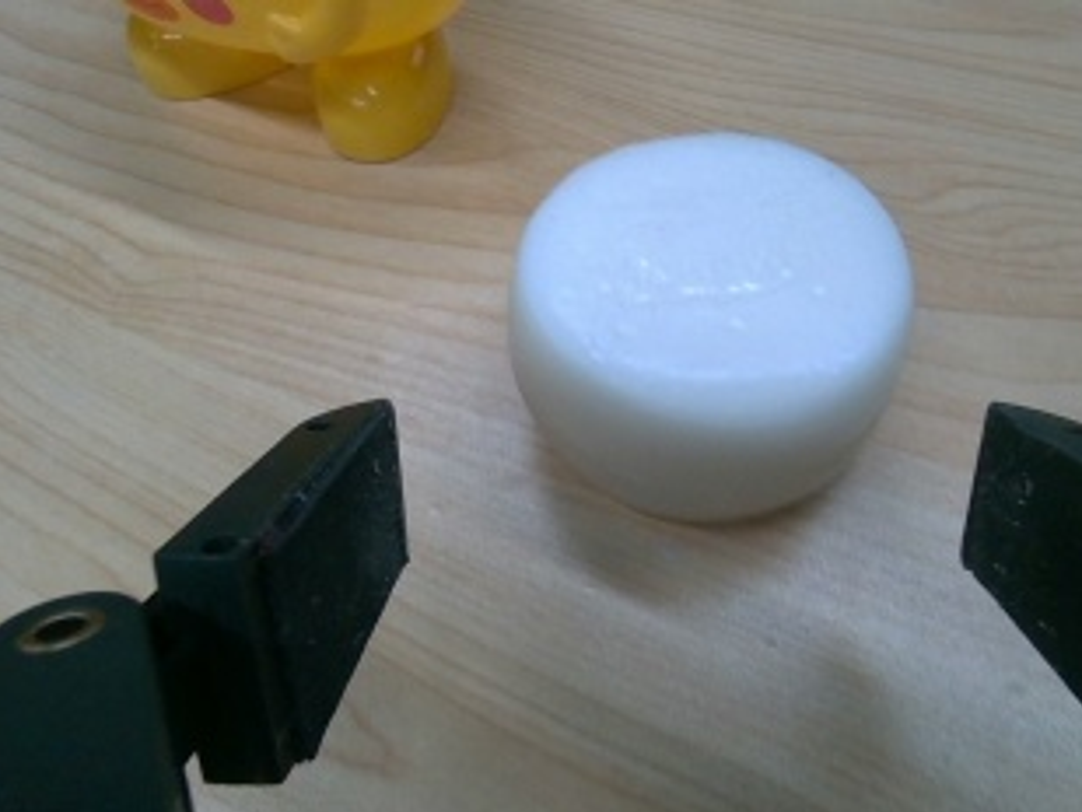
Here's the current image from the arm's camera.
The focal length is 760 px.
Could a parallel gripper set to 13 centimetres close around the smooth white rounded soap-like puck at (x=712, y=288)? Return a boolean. True
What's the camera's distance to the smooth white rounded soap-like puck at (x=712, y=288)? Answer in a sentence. Seen from the camera, the smooth white rounded soap-like puck at (x=712, y=288) lies at a depth of 0.114 metres.
